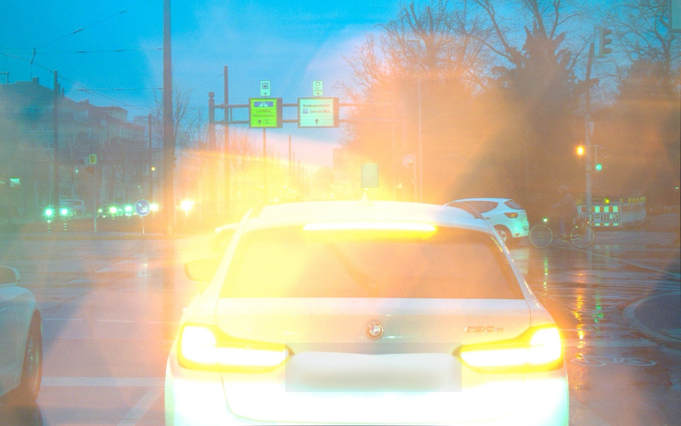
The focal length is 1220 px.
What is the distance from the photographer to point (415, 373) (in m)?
4.86

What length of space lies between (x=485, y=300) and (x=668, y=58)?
12419 mm

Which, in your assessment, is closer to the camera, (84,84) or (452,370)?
(452,370)

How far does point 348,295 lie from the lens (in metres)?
4.89

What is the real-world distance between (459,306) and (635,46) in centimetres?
1256

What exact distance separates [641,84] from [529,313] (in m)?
12.2

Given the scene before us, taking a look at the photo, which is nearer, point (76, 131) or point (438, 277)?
point (438, 277)

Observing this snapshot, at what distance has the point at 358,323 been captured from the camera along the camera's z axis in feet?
16.0

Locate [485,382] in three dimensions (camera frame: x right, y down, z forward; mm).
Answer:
(590, 690, 4872)

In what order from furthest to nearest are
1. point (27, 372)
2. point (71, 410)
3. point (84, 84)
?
1. point (84, 84)
2. point (27, 372)
3. point (71, 410)

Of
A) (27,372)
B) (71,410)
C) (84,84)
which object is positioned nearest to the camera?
(71,410)

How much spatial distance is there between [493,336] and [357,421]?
0.64m

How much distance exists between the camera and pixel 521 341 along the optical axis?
4875mm

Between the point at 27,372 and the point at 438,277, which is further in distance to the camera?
the point at 27,372

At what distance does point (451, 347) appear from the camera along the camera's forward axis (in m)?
4.86

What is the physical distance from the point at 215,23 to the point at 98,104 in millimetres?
21022

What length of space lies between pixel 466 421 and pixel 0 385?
3.57 metres

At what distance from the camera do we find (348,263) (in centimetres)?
490

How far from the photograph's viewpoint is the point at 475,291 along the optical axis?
494 centimetres

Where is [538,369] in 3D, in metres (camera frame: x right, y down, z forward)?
(0.81, 0.64, 4.90)

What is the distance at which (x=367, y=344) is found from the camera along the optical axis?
486cm

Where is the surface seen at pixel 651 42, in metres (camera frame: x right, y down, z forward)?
(4.26, -2.25, 16.53)

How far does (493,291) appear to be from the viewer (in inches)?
193
